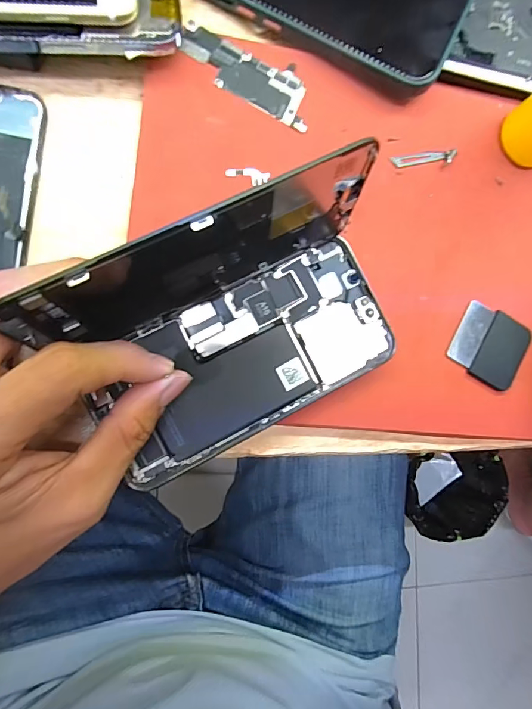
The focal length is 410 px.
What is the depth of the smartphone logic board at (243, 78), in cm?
21.1
